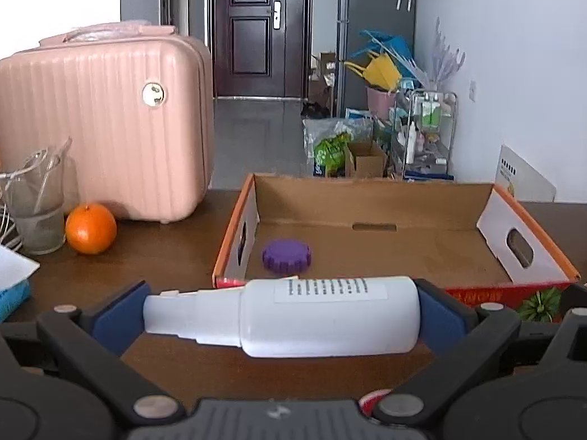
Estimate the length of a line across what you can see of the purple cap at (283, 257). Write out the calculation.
True span ≈ 5.4 cm
Edge pixels: (261, 257), (311, 257)
Span in the image = 311 − 261 = 50 px
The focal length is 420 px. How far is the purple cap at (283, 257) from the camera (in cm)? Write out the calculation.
Depth = focal length × true span / span in the image = 420 × 5.4 / 50 = 45.4 cm
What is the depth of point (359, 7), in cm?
277.4
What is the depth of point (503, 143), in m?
1.45
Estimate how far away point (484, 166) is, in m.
1.62
